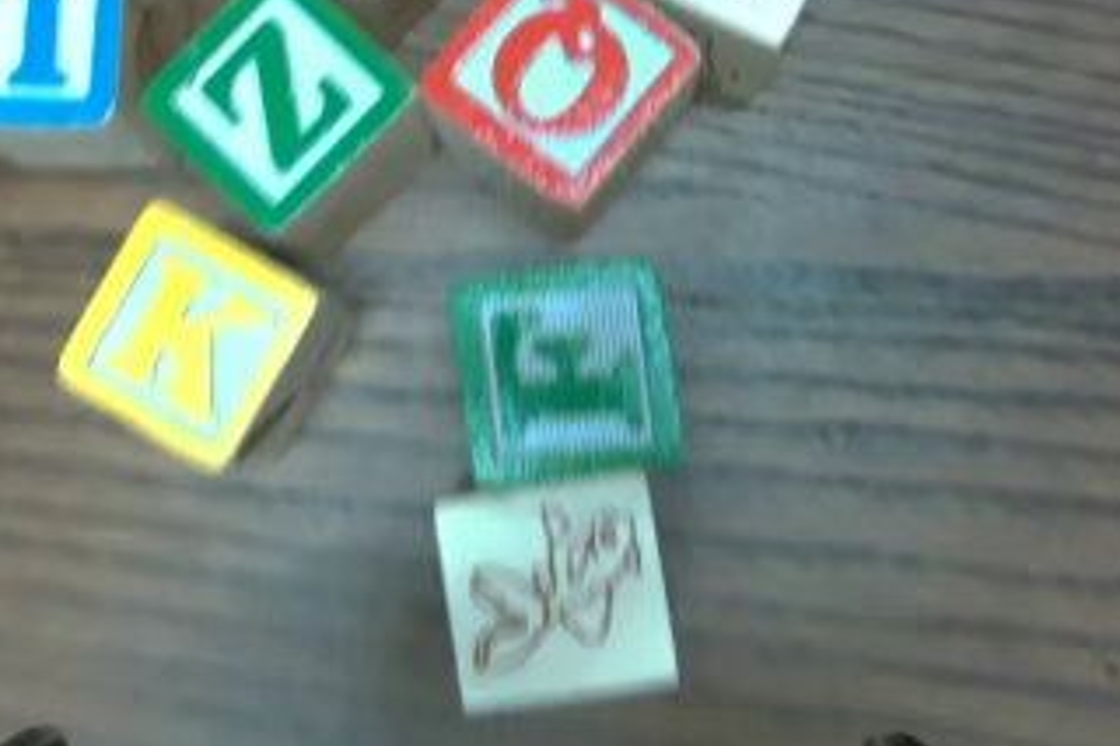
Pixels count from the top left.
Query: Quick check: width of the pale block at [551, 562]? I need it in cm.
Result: 2.9 centimeters
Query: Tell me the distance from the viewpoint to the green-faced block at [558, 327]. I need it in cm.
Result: 15.8 centimeters
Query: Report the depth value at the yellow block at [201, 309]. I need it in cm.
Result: 16.3 centimeters
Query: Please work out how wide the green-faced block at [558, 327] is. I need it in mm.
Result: 28 millimeters
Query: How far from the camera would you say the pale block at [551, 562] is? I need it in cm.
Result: 15.7 centimeters
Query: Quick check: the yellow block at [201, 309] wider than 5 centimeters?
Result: nope
